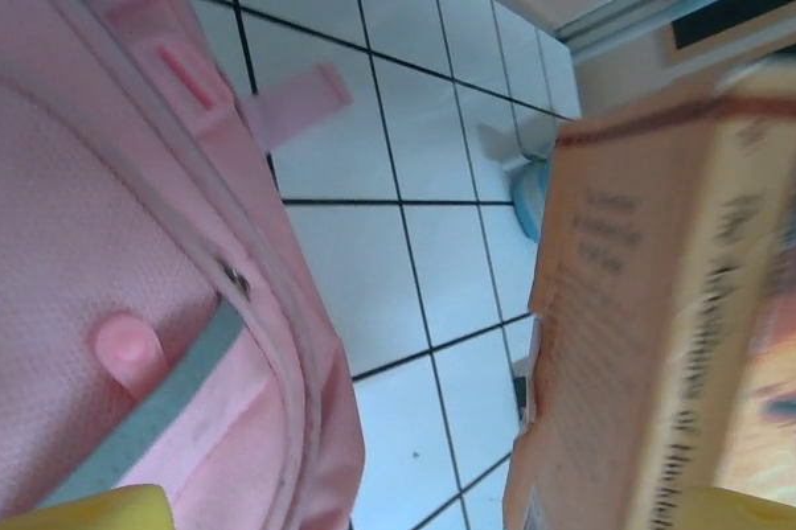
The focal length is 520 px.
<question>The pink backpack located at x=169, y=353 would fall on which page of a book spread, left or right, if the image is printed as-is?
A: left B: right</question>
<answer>A: left</answer>
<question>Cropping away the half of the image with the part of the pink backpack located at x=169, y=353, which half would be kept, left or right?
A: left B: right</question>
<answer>B: right</answer>
